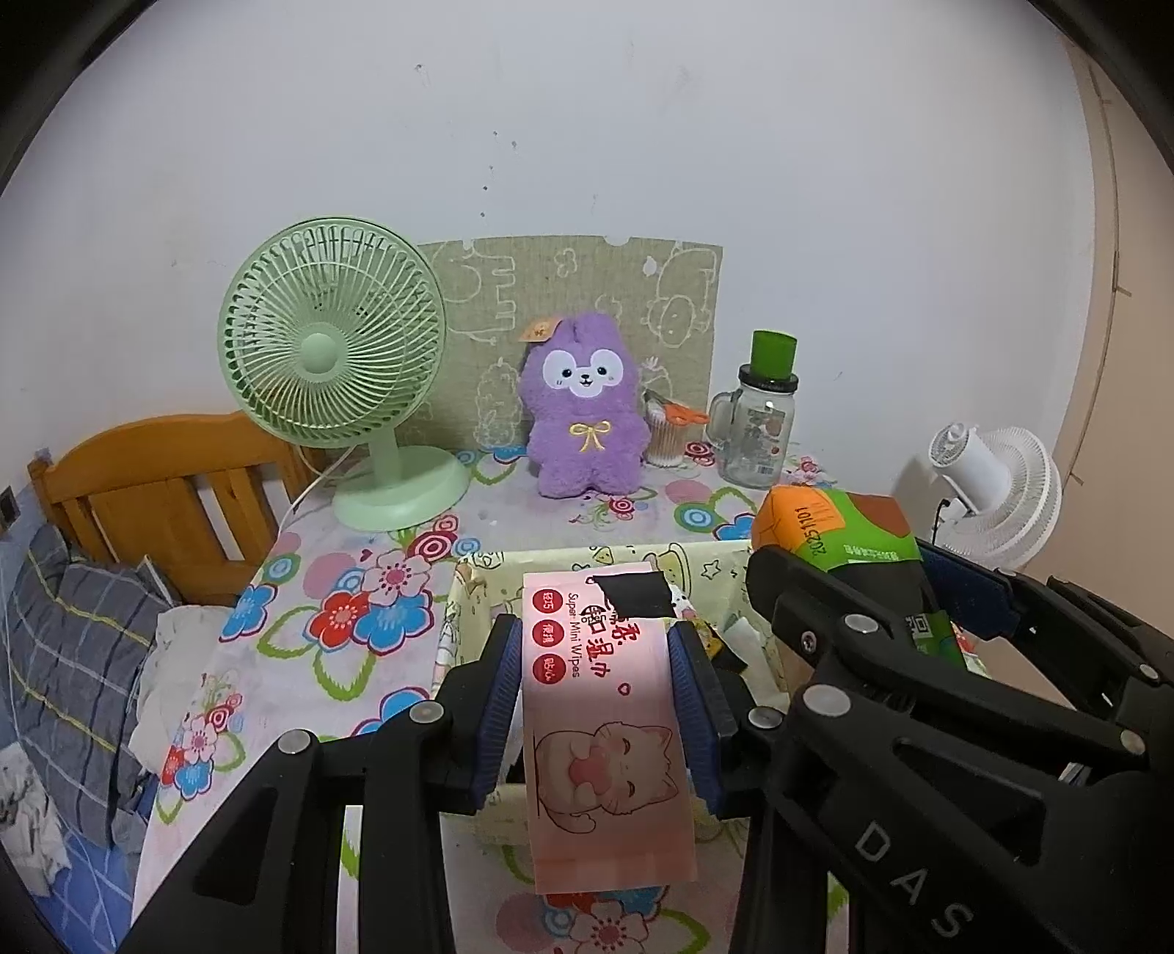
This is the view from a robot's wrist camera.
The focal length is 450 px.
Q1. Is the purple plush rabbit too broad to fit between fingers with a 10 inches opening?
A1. No

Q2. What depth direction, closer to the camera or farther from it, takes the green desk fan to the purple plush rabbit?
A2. Farther

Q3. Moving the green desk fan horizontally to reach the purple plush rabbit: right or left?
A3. Right

